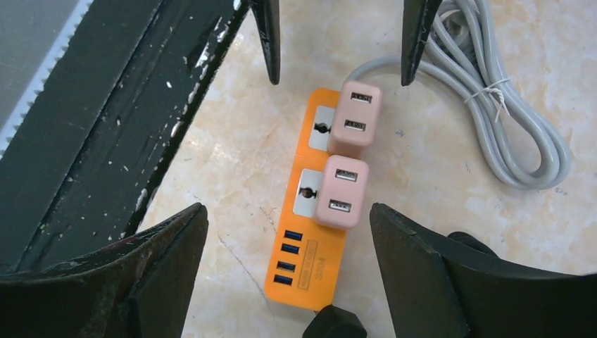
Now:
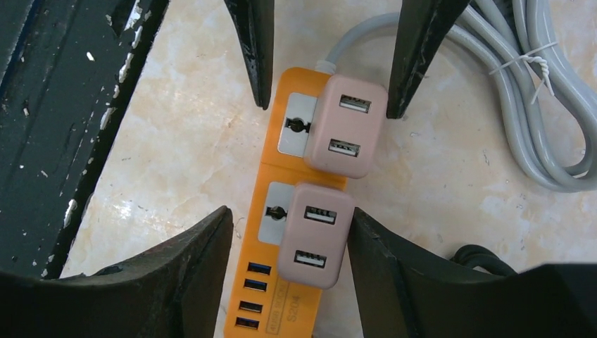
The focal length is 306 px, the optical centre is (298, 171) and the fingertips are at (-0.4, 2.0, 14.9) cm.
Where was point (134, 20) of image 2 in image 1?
[202, 61]
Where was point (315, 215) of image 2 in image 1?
[343, 176]
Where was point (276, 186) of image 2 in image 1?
[306, 172]
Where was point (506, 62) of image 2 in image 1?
[475, 93]
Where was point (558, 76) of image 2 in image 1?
[512, 103]
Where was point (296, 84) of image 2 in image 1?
[320, 100]
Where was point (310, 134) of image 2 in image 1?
[331, 131]
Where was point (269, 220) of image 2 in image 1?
[301, 198]
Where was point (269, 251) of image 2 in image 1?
[301, 221]
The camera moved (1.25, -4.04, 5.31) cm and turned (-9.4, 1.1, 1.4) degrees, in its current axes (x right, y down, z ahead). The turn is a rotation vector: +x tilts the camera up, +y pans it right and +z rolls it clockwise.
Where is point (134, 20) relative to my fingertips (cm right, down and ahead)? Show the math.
Same point in image 1: (202, 61)
Lens distortion: small
Corrected for the turn = (202, 61) rotated by (9.4, -1.1, -1.4) degrees = (184, 2)
Parallax in x = 184 - 134 = 50 px
Pixels from centre = 184 - 298 = -114 px
Depth = (focal length × move right - pixels from centre × move ahead) / parallax = (306 × 1.25 - (-114) × 5.31) / 50 = (382.5 - (-605.34)) / 50 = 987.84 / 50 = 19.8 cm
Right of the camera ≈ -10.9 cm
Down from the camera ≈ -9.8 cm
From the fingertips = (right, down, depth) - fingertips = (-10.9, -9.8, 19.8) - (-0.4, 2.0, 14.9) = (-10.5, -11.8, 4.9) cm
Is that point where the fingertips would close? no
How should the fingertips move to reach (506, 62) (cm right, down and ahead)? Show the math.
Same point in image 1: (475, 93)
Lens distortion: small
Corrected for the turn = (475, 93) rotated by (9.4, -1.1, -1.4) degrees = (475, 33)
Parallax in x = 475 - 506 = -31 px
Pixels from centre = 475 - 298 = 177 px
Depth = (focal length × move right - pixels from centre × move ahead) / parallax = (306 × 1.25 - 177 × 5.31) / (-31) = (382.5 - 939.87) / (-31) = -557.37 / (-31) = 18.0 cm
Right of the camera ≈ 12.4 cm
Down from the camera ≈ -6.5 cm
From the fingertips = (right, down, depth) - fingertips = (12.4, -6.5, 18.0) - (-0.4, 2.0, 14.9) = (12.8, -8.5, 3.1) cm
Is that point where the fingertips would close? no
